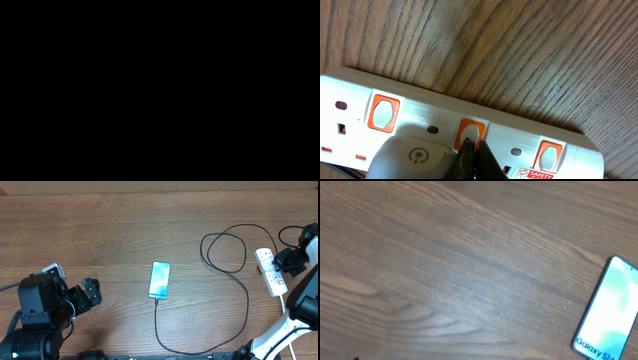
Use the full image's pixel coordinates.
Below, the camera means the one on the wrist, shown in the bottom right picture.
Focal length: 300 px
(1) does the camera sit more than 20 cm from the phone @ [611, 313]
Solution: yes
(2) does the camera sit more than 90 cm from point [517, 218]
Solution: no
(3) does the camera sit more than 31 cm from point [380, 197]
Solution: yes
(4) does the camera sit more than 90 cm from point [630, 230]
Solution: no
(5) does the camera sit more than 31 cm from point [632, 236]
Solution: yes
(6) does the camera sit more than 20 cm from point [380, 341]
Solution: yes
